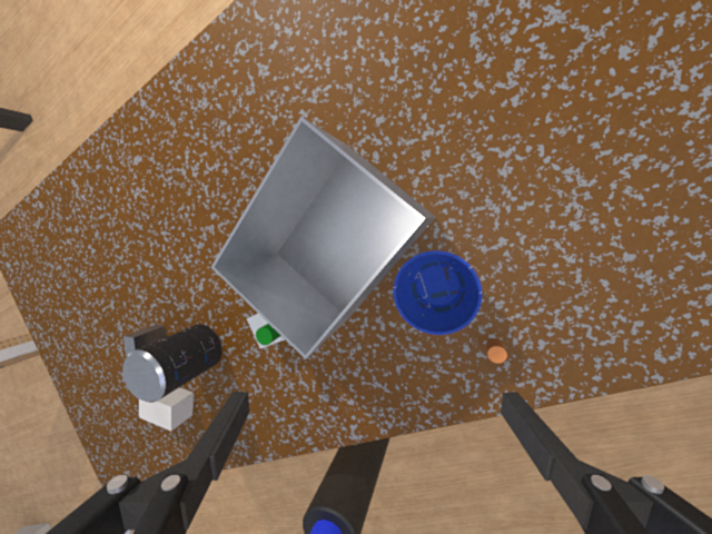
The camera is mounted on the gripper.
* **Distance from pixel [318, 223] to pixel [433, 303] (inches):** 7.0 inches
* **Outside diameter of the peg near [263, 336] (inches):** 0.9 inches
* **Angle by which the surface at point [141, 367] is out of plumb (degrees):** 90 deg
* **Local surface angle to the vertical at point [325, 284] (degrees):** 90 deg
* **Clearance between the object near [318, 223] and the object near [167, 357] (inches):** 6.8 inches
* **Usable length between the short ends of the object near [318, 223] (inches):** 6.7 inches
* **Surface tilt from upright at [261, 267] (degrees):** 0 deg
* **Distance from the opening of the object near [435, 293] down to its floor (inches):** 1.6 inches
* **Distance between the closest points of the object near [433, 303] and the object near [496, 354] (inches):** 1.7 inches
